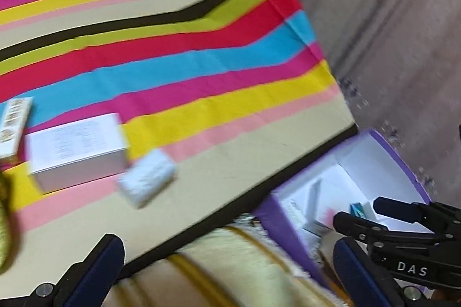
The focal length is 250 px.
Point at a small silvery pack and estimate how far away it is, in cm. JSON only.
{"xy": [147, 176], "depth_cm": 18.7}
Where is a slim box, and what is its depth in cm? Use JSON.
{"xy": [12, 125], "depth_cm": 17.4}
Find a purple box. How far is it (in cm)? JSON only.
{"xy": [285, 229], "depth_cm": 23.5}
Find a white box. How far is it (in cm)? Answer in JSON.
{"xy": [78, 150], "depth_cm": 16.8}
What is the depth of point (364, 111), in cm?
94.6
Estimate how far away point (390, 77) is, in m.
0.79
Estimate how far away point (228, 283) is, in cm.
15.5
